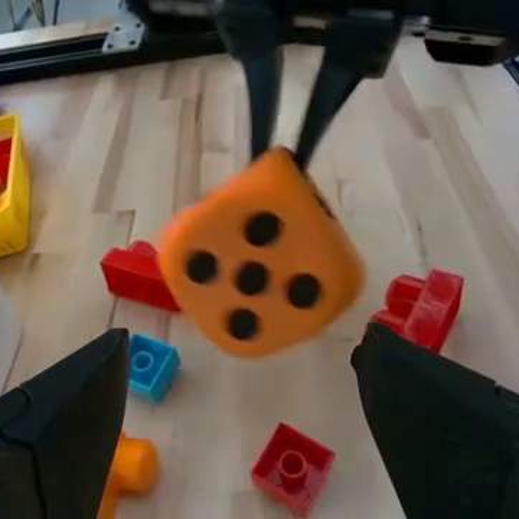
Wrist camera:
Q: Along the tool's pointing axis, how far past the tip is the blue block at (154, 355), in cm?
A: 16.0 cm in the pointing direction.
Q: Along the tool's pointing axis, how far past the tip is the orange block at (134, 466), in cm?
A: 9.7 cm in the pointing direction.
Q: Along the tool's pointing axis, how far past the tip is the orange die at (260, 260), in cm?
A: 9.2 cm in the pointing direction.
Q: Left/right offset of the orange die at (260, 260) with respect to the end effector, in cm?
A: Just about 1.6 cm to the right.
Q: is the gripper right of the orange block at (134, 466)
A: yes
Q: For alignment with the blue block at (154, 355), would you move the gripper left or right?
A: The answer is left.
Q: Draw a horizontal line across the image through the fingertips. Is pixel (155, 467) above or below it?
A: In the image, pixel (155, 467) is below the fingertips.
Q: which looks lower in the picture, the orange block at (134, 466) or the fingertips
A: In the picture, the orange block at (134, 466) appears lower than the fingertips.
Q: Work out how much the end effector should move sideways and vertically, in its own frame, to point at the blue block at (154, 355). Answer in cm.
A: The gripper should go 3.8 cm to the left and 9.9 cm down.
